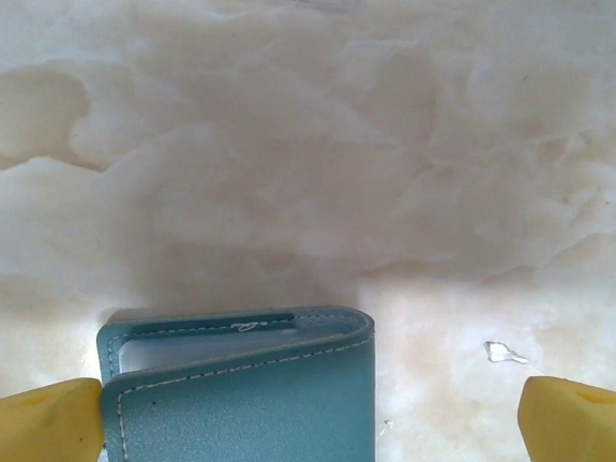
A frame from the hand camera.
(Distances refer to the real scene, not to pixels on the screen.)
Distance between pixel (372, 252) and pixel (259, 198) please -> 3.8 cm
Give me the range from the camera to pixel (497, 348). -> 13.8 cm
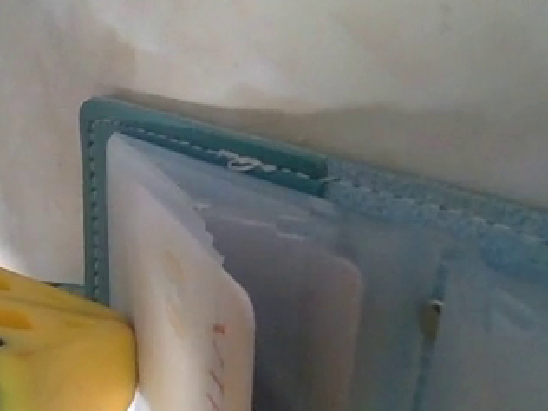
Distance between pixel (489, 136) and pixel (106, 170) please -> 7.3 cm
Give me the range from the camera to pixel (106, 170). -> 12.7 cm
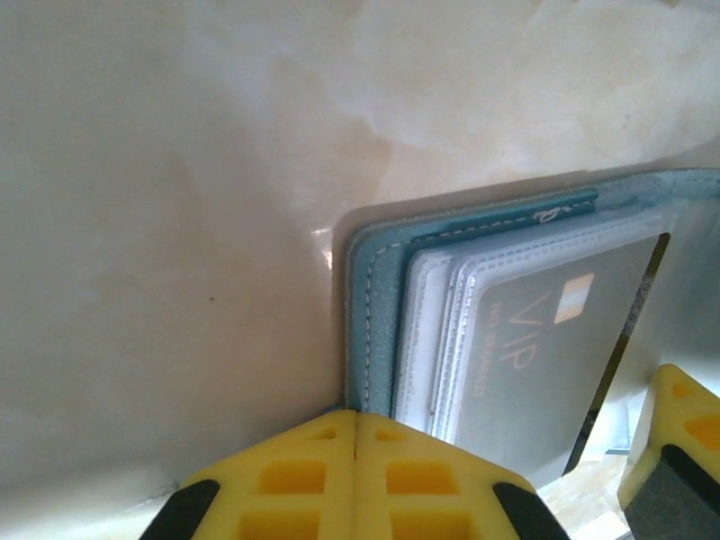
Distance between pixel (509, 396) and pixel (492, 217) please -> 4.3 cm
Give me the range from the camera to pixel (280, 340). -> 7.9 cm
